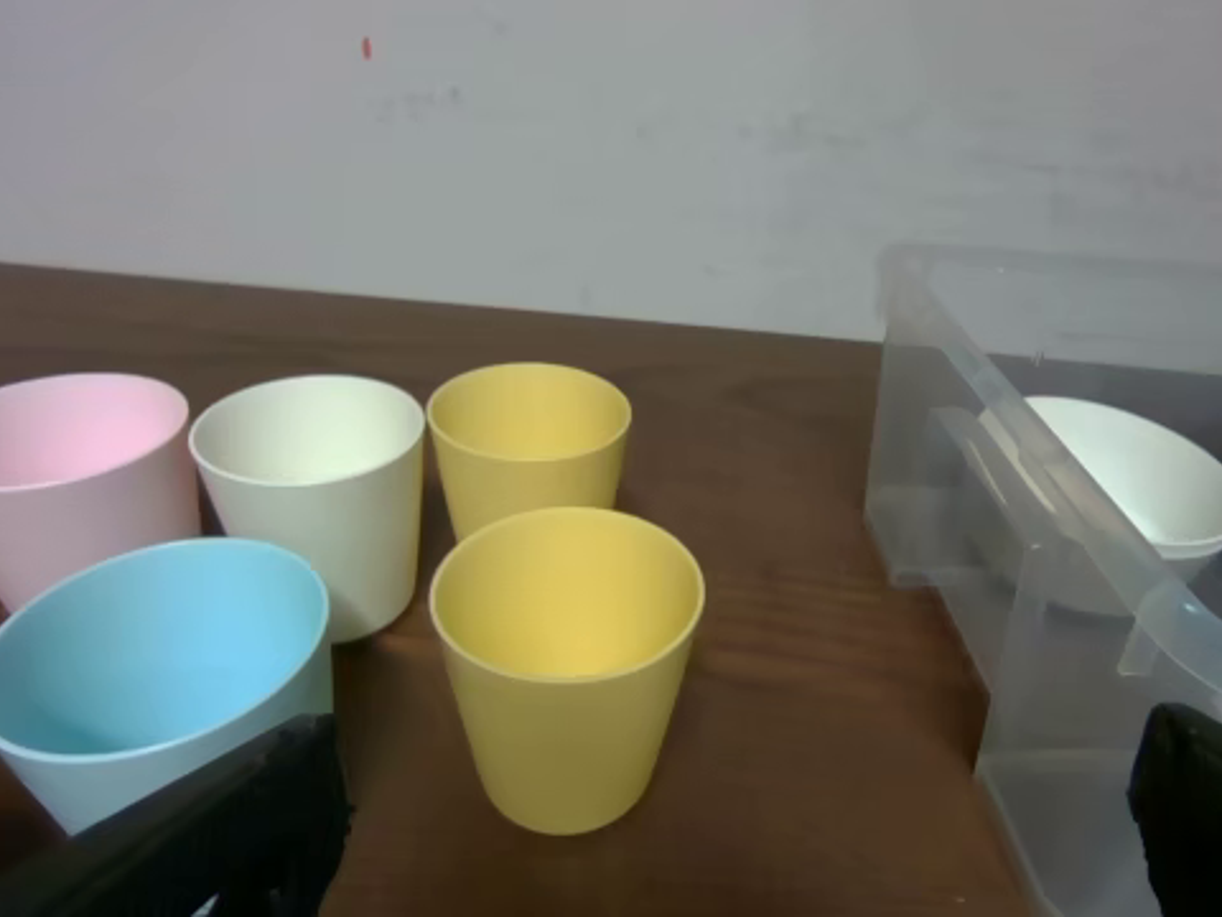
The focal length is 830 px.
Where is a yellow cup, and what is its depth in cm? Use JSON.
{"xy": [568, 589], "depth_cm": 27.3}
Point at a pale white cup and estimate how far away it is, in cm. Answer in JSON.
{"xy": [306, 444], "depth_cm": 32.5}
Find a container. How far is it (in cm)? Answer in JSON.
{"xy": [1167, 342], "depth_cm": 40.2}
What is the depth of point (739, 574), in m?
0.380
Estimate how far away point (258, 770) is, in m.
0.079
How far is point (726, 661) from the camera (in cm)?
33.4
